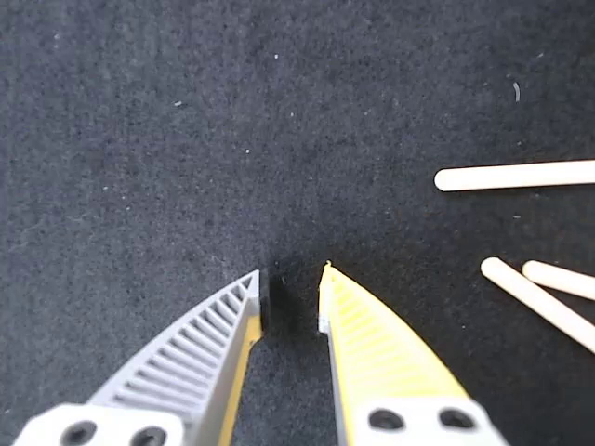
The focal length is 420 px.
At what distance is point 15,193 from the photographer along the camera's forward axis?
0.131 meters

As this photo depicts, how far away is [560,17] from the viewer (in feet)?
0.363

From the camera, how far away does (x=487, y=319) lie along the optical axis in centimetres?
11.9

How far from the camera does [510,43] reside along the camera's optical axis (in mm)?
112

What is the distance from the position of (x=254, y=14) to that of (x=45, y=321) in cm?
11.3

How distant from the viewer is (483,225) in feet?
0.383

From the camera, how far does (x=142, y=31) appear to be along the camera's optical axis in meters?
0.123

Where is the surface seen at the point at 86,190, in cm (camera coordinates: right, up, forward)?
(-6.0, 0.8, 12.8)

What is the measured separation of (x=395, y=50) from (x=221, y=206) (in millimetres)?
65

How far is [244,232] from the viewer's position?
0.408 ft

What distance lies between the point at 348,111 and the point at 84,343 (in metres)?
0.107

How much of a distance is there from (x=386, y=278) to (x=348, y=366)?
4.3 cm

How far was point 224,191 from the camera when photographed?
0.124 m

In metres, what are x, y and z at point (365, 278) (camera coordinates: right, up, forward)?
(0.023, -0.018, 0.122)

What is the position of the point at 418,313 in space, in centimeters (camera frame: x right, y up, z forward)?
(3.8, -2.7, 12.1)

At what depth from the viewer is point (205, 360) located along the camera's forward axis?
0.086 metres

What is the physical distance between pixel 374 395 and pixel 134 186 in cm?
9.0

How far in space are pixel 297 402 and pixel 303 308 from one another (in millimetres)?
29
